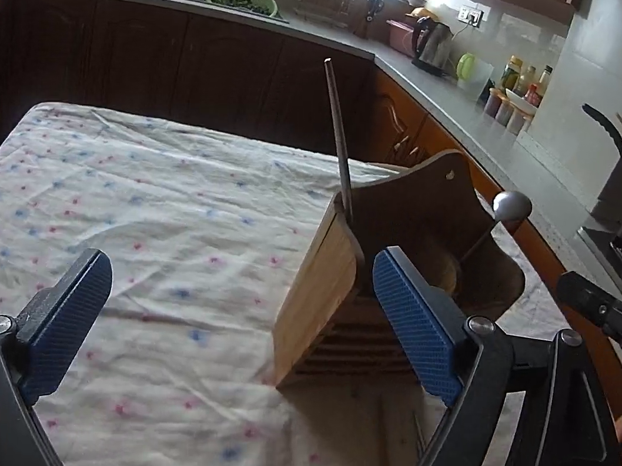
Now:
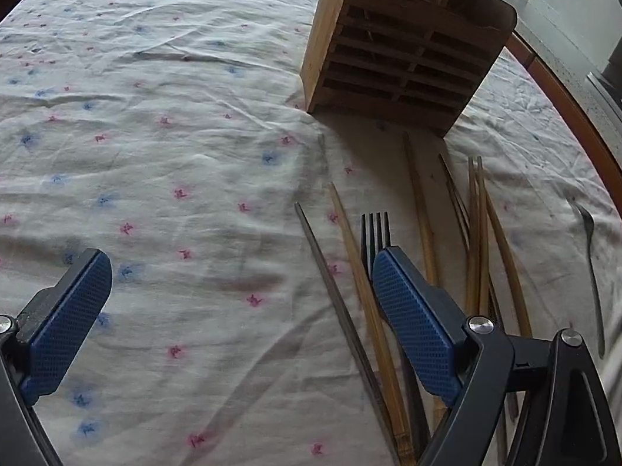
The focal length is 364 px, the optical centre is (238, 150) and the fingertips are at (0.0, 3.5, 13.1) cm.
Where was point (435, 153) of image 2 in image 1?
[409, 410]
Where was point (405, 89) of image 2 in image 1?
[385, 366]
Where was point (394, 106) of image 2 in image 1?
[372, 377]
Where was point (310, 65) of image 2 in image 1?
[284, 338]
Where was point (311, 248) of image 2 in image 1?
out of view
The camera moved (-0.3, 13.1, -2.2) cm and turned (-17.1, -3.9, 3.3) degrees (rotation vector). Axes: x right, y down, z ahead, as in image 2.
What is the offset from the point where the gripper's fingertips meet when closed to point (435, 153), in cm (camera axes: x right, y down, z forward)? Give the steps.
Same point in image 1: (409, 410)
Lens distortion: too large to triangulate
Depth by eye ≈ 28.0 cm
Right of the camera ≈ 16.9 cm
Down from the camera ≈ 0.2 cm
From the fingertips = (right, down, depth) − fingertips = (16.9, 0.2, 28.0) − (0.0, 3.5, 13.1) = (16.9, -3.3, 14.9) cm
Would closing now pinch that exact spot? no
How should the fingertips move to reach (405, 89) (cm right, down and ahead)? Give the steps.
Same point in image 1: (385, 366)
Lens distortion: too large to triangulate
Depth by eye ≈ 26.5 cm
Right of the camera ≈ 13.3 cm
Down from the camera ≈ -4.9 cm
From the fingertips = (right, down, depth) − fingertips = (13.3, -4.9, 26.5) − (0.0, 3.5, 13.1) = (13.3, -8.4, 13.4) cm
Would closing now pinch that exact spot? no
